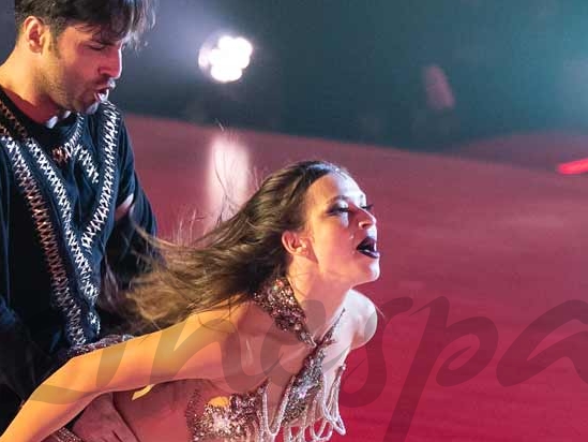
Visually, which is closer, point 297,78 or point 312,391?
point 312,391

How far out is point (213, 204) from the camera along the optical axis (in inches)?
586

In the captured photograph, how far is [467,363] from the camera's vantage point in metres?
11.0

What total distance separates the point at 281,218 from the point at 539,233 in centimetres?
1056

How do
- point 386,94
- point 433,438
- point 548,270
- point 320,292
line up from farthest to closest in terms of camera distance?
point 386,94 > point 548,270 > point 433,438 > point 320,292

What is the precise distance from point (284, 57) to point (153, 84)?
108 centimetres

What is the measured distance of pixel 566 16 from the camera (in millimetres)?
19713

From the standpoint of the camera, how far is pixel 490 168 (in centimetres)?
1869

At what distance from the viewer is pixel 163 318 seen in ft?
15.4

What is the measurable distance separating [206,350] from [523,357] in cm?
657

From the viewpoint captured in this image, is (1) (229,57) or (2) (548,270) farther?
(1) (229,57)

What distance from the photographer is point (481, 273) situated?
43.4 ft

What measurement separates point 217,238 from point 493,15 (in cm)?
1503

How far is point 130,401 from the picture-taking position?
460 cm

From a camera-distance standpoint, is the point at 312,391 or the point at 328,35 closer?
the point at 312,391

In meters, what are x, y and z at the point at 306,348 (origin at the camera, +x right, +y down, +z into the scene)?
(0.02, 0.16, 4.58)

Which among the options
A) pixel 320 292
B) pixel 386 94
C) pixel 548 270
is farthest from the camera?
pixel 386 94

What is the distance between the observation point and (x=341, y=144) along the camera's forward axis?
65.2 ft

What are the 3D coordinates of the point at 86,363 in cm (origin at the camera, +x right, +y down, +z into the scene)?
(-26, 18, 439)

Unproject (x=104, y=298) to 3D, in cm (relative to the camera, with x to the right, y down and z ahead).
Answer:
(-26, 11, 491)

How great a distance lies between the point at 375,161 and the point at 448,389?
8524mm

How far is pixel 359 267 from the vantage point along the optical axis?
4.43m

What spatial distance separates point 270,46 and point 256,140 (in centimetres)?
74
